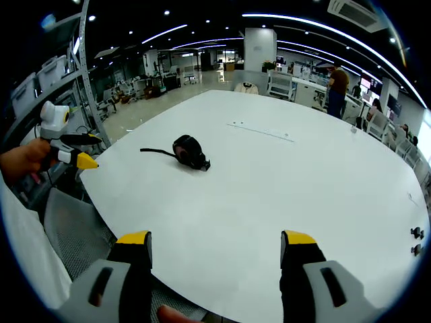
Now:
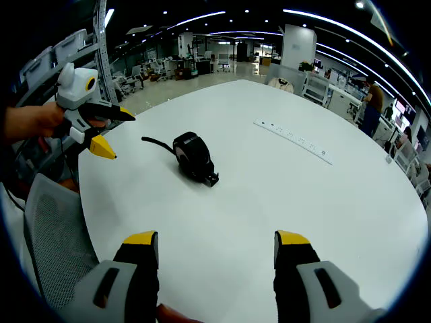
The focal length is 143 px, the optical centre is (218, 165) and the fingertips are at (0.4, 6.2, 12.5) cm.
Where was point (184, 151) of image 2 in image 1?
[183, 148]
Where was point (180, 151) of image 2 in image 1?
[179, 149]
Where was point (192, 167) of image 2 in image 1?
[191, 158]
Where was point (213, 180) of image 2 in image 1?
[207, 165]
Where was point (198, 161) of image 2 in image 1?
[194, 154]
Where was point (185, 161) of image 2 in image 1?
[184, 155]
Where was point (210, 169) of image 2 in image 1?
[203, 159]
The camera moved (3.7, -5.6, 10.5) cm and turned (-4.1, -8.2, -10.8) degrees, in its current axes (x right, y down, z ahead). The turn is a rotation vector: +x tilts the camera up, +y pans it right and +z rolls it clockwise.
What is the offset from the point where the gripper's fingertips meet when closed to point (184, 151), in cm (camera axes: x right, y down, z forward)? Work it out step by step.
Same point in image 1: (183, 148)
Lens distortion: small
Corrected for the turn = (183, 148) rotated by (4.1, 8.2, 10.8) degrees = (208, 134)
Shift in x = 208 - 184 = 24 px
Pixels from centre = 208 - 218 = -10 px
Depth = (focal length * move right - pixels from centre * move ahead) / shift = (143 * 3.7 - (-10) * 10.5) / 24 = (529.1 - (-105)) / 24 = 634.1 / 24 = 26.4 cm
Right of the camera ≈ -6.5 cm
Down from the camera ≈ -2.7 cm
Offset = (right, down, depth) - fingertips = (-6.5, -2.7, 26.4) - (0.4, 6.2, 12.5) = (-6.9, -8.9, 13.9) cm
Would closing now pinch that exact spot? no
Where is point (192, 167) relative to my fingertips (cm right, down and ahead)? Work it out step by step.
Same point in image 1: (191, 158)
Lens distortion: small
Corrected for the turn = (191, 158) rotated by (4.1, 8.2, 10.8) degrees = (214, 145)
Shift in x = 214 - 192 = 22 px
Pixels from centre = 214 - 218 = -4 px
Depth = (focal length * move right - pixels from centre * move ahead) / shift = (143 * 3.7 - (-4) * 10.5) / 22 = (529.1 - (-42)) / 22 = 571.1 / 22 = 26.0 cm
Right of the camera ≈ -4.7 cm
Down from the camera ≈ 0.2 cm
Offset = (right, down, depth) - fingertips = (-4.7, 0.2, 26.0) - (0.4, 6.2, 12.5) = (-5.1, -6.0, 13.5) cm
Would closing now pinch that exact spot? no
